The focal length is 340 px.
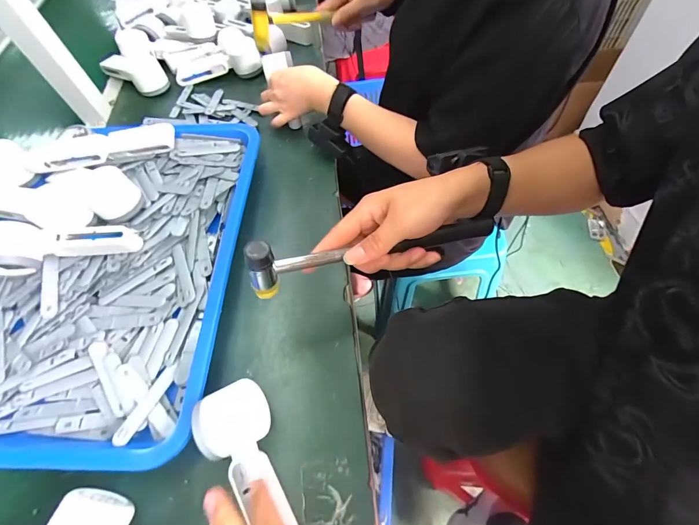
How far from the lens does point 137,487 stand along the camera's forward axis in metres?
0.34

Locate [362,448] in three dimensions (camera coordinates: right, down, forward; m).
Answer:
(0.014, 0.185, 0.349)

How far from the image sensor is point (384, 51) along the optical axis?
1.24 meters

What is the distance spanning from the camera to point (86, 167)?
504 millimetres

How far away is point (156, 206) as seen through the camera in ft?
1.60

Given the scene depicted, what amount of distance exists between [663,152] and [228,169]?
20.10 inches

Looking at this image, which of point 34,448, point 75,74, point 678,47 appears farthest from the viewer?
point 678,47

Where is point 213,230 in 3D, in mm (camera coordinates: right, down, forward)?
(-191, -45, 488)

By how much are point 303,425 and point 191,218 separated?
308 millimetres

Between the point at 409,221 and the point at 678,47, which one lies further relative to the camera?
the point at 678,47

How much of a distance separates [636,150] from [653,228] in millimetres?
79

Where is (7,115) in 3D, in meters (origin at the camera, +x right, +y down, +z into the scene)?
(-1.232, -0.530, 1.263)

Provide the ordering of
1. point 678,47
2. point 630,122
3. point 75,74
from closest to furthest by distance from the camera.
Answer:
point 630,122 → point 75,74 → point 678,47

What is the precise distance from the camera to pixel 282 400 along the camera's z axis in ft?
1.23

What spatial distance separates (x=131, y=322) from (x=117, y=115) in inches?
18.06

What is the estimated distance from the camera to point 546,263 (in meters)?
1.30

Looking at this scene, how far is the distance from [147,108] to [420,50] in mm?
556

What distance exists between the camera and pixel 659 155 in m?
0.29

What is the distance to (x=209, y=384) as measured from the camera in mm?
386

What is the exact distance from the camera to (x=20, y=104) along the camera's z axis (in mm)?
1256

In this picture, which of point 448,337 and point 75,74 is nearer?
point 448,337

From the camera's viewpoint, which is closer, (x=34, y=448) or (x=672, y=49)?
(x=34, y=448)

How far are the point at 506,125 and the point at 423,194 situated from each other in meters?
0.19
